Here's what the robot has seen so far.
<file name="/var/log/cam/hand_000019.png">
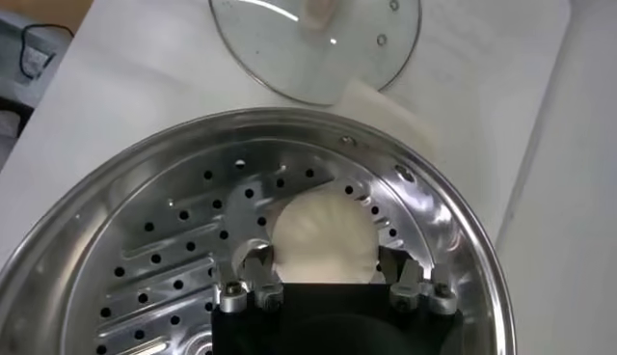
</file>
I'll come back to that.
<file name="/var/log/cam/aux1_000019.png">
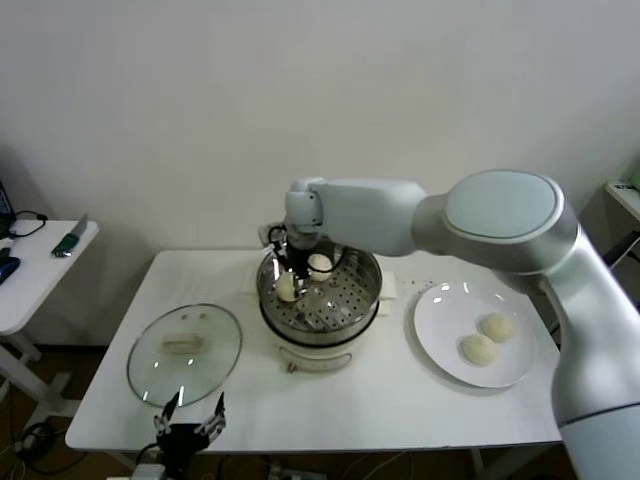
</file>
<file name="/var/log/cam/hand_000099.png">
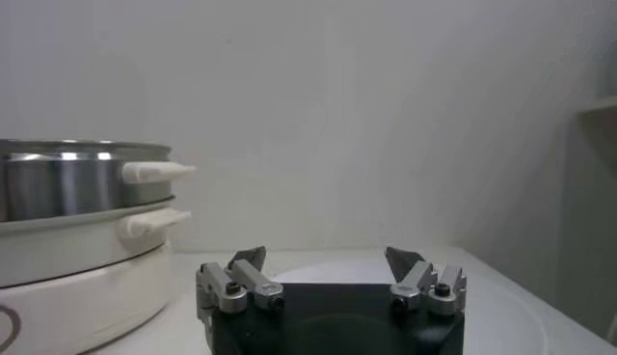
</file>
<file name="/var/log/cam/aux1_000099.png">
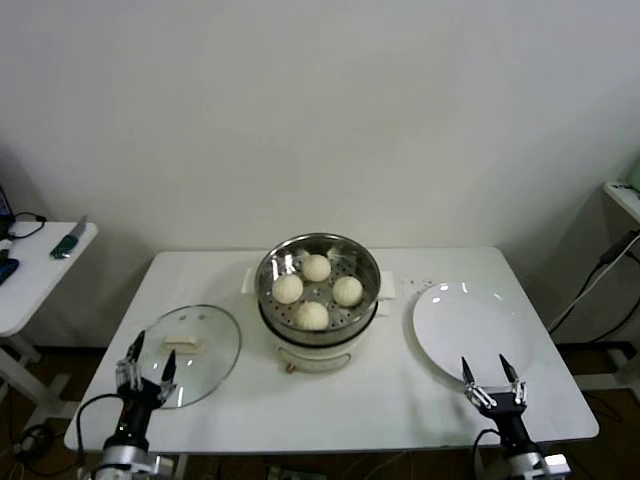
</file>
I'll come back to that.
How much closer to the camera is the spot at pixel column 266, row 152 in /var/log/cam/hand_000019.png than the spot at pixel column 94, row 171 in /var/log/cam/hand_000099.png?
78 mm
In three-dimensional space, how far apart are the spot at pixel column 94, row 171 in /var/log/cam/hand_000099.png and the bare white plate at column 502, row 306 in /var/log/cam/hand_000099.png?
457 mm
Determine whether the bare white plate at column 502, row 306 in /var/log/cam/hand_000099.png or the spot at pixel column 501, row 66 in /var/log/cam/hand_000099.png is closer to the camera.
the bare white plate at column 502, row 306 in /var/log/cam/hand_000099.png
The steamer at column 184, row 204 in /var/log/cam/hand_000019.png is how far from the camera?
228 mm
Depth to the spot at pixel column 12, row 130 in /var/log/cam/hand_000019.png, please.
737 mm
